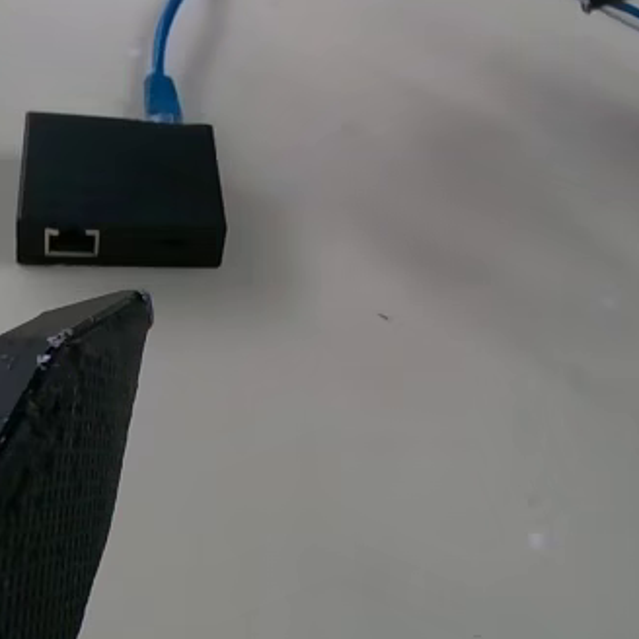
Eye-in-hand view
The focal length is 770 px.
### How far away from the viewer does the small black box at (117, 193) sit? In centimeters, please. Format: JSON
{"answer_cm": 20.9}

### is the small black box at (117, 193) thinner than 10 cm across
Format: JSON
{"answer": true}

